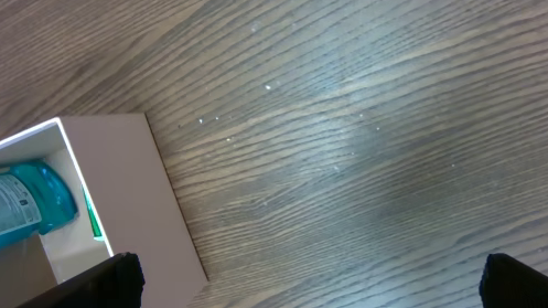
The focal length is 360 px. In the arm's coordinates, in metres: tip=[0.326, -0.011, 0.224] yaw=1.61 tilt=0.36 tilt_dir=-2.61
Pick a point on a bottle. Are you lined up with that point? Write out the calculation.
Bottle: at (14, 201)
Going straight down, the gripper lands at: (353, 152)
Offset right in the picture ≈ -0.313 m
Offset up in the picture ≈ -0.049 m
Picture right, in the arm's axes = (cos(yaw), sin(yaw)) = (cos(1.61), sin(1.61)) = (-0.039, 0.999)
Picture up, in the arm's axes = (-sin(yaw), cos(yaw)) = (-0.999, -0.039)
Move = offset right * picture right + offset up * picture up = -0.313 * (-0.039, 0.999) + (-0.049) * (-0.999, -0.039) = (0.061, -0.311) m
Target = tip + move = (0.326, -0.011) + (0.061, -0.311) = (0.387, -0.322) m
Distance to move = sqrt(0.061^2 + (-0.311)^2) = 0.317 m
Lined up (within 0.02 m)? 0.317 >= 0.02, so no
